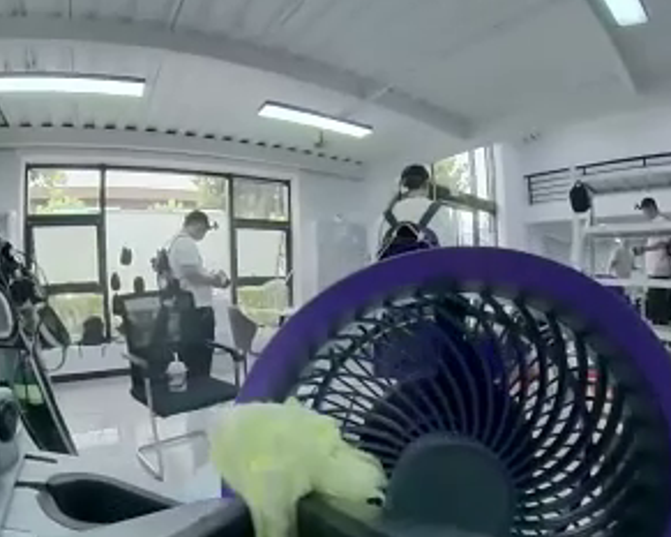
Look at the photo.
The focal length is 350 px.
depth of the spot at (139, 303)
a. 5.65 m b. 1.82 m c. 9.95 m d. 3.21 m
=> b. 1.82 m
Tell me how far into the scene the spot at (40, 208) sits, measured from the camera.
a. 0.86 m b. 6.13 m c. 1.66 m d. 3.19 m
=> d. 3.19 m
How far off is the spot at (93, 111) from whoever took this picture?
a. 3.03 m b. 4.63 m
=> a. 3.03 m
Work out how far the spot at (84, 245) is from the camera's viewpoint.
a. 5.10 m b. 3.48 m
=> b. 3.48 m
